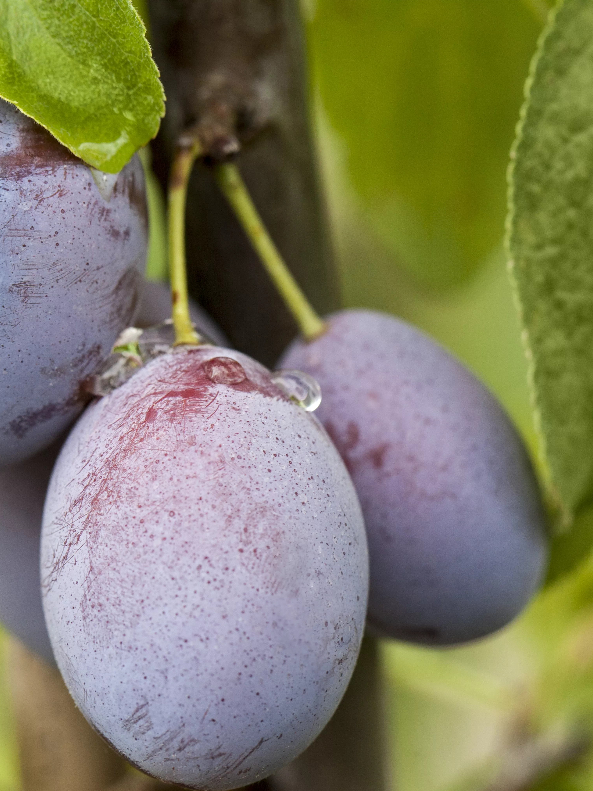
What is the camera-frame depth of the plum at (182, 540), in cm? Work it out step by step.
Opposite edges: (202, 344), (202, 788)
Actual span parallel to the image plane ~ 4.7 cm
Span in the image = 788 - 344 = 444 px
Focal length ~ 3500 px
Distance = focal length * actual span / span in the image = 3500 * 4.7 / 444 = 37.0 cm
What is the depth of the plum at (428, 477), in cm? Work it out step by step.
Opposite edges: (367, 309), (479, 638)
Actual span parallel to the image plane ~ 4.0 cm
Span in the image = sqrt((479 - 367)**2 + (638 - 309)**2) = 348 px
Distance = focal length * actual span / span in the image = 3500 * 4.0 / 348 = 40.2 cm
